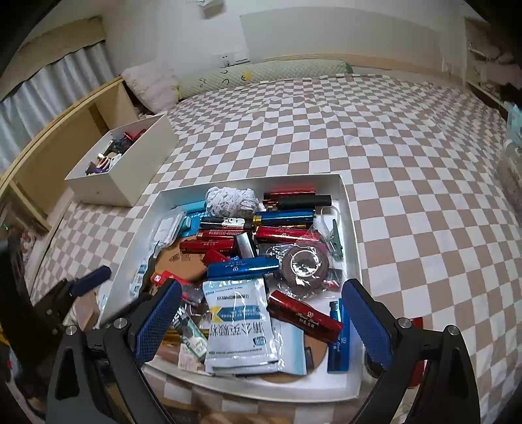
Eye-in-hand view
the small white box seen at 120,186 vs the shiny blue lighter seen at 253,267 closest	the shiny blue lighter
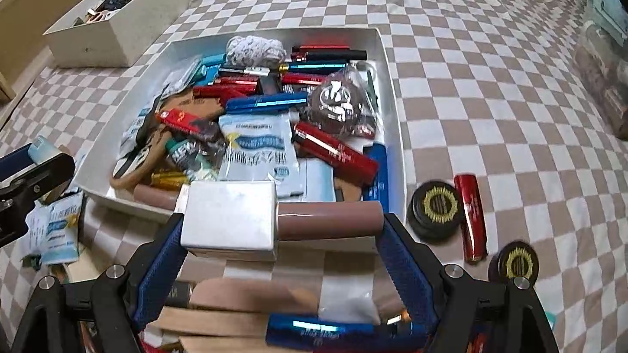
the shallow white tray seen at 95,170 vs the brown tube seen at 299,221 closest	the brown tube
